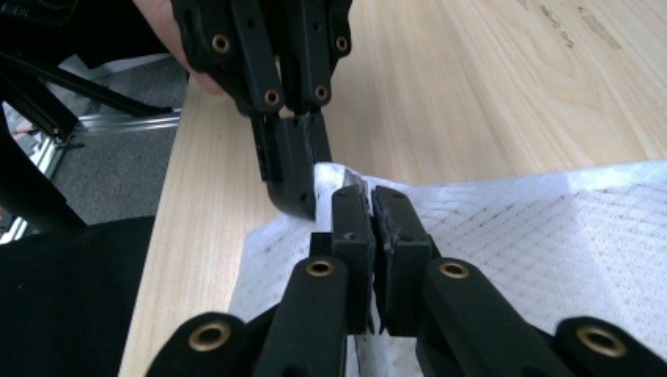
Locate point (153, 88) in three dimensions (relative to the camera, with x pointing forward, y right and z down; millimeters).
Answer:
(1268, -670, -372)

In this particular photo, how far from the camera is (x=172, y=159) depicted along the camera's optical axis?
8.14 inches

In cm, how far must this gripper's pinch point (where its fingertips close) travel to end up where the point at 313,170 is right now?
2.6

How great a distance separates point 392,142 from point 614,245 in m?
0.116

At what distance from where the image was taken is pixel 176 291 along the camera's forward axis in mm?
161

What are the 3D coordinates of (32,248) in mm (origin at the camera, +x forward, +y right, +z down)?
(216, -191, 39)

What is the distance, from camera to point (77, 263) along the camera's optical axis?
20.8cm

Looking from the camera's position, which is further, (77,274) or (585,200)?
(77,274)

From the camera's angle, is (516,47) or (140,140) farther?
(140,140)

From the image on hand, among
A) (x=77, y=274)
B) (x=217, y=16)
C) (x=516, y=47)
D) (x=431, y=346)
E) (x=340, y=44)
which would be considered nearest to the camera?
(x=431, y=346)

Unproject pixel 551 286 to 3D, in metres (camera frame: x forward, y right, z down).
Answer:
(0.145, 0.093, 0.042)

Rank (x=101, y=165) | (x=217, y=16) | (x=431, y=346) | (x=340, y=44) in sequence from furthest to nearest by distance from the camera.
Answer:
1. (x=101, y=165)
2. (x=340, y=44)
3. (x=217, y=16)
4. (x=431, y=346)

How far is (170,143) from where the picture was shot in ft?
3.627

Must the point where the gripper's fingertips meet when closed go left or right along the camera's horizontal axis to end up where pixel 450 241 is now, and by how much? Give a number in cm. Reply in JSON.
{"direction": "right", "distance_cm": 4.6}

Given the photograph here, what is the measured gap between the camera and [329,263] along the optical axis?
0.229ft

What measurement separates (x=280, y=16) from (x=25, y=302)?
206mm

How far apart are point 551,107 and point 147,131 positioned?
1216 mm

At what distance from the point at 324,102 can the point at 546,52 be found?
0.604 ft

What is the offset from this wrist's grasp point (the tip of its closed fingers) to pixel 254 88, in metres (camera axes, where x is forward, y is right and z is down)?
(0.006, -0.036, -0.041)

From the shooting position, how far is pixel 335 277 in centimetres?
6.5

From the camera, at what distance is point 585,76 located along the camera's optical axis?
215 mm

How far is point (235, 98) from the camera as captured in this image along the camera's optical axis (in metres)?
0.125

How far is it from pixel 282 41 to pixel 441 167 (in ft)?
0.343

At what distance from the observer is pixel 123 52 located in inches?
45.05

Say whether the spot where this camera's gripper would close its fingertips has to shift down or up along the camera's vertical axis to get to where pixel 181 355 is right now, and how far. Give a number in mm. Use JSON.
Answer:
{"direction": "down", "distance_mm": 18}

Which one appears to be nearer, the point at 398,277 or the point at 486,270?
the point at 398,277

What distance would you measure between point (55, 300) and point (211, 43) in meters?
0.182
